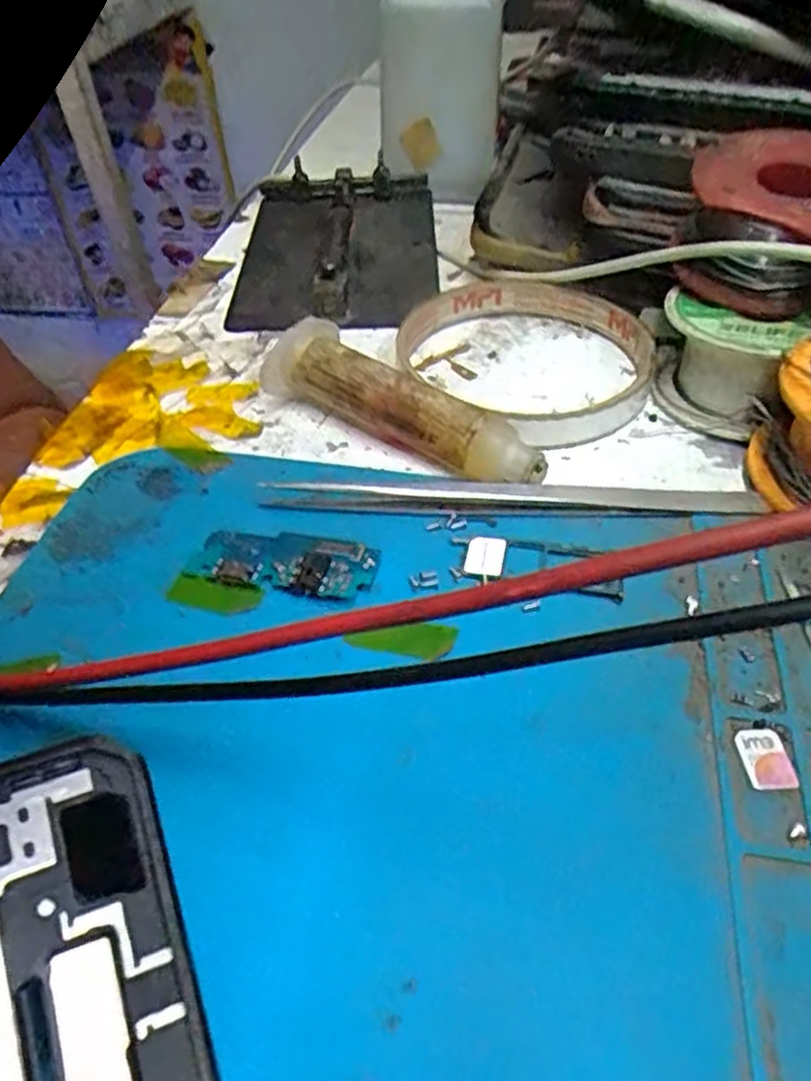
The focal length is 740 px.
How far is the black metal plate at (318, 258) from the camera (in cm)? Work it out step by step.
Edges: (235, 284), (439, 283)
Physical span parallel to the image plane: about 8.5 cm
Span in pixels = sqrt((439 - 235)^2 + (284 - 283)^2) = 204 px
Depth = focal length * physical span / span in pixels = 740 * 8.5 / 204 = 30.8 cm
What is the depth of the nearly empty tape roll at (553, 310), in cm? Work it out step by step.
Edges: (433, 297), (638, 415)
Physical span parallel to the image plane: about 7.8 cm
Span in pixels = sqrt((638 - 433)^2 + (415 - 297)^2) = 237 px
Depth = focal length * physical span / span in pixels = 740 * 7.8 / 237 = 24.4 cm
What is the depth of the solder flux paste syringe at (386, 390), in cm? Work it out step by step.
Edges: (272, 346), (546, 465)
Physical span parallel to the image plane: about 8.6 cm
Span in pixels = sqrt((546 - 272)^2 + (465 - 346)^2) = 299 px
Depth = focal length * physical span / span in pixels = 740 * 8.6 / 299 = 21.3 cm
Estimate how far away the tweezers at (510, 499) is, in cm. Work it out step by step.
Edges: (257, 496), (760, 502)
Physical span parallel to the image plane: about 13.1 cm
Span in pixels = sqrt((760 - 257)^2 + (502 - 496)^2) = 503 px
Depth = focal length * physical span / span in pixels = 740 * 13.1 / 503 = 19.3 cm
